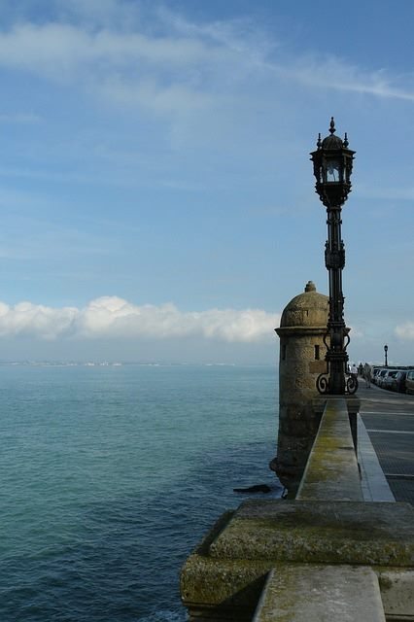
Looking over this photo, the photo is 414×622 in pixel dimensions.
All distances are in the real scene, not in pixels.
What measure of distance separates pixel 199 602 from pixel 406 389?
38.3 metres

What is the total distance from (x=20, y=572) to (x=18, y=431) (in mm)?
34132

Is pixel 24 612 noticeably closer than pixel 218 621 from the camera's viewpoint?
No

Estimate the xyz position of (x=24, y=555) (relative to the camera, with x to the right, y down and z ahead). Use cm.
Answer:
(-557, 747, 1869)

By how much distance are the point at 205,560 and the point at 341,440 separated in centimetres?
559

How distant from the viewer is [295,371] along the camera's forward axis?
757 inches

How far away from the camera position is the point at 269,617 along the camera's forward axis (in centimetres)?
209

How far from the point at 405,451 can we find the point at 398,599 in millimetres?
12745

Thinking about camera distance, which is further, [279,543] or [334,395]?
[334,395]

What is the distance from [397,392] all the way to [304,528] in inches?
1585

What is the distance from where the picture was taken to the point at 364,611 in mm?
2107

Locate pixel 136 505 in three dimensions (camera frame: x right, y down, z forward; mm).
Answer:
(-2809, 7768, 24391)

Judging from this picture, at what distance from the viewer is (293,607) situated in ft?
7.07

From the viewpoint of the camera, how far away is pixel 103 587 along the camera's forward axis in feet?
53.0

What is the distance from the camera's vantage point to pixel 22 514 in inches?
912

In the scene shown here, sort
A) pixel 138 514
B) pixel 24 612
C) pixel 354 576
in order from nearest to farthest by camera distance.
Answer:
pixel 354 576 < pixel 24 612 < pixel 138 514

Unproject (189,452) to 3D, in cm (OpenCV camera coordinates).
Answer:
(-106, 878, 3797)

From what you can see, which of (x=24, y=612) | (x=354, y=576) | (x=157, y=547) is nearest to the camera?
(x=354, y=576)

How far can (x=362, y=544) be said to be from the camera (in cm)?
261

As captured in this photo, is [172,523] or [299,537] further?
[172,523]

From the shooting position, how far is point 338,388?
12.4m

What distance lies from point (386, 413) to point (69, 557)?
1325cm

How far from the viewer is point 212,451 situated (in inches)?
1515
